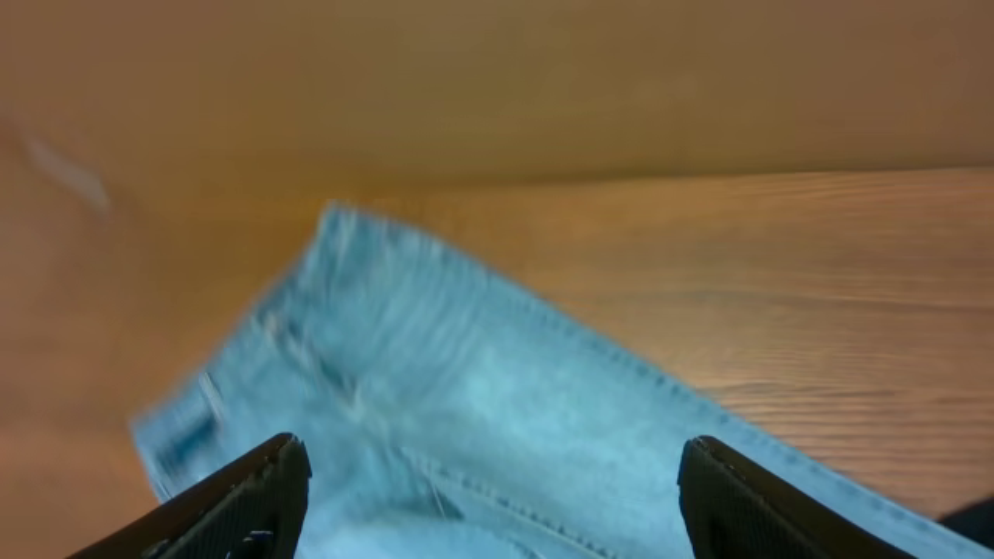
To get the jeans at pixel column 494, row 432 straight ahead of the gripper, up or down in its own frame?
Move the gripper down.
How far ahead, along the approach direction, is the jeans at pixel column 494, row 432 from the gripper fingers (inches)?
Something like 12.8 in.
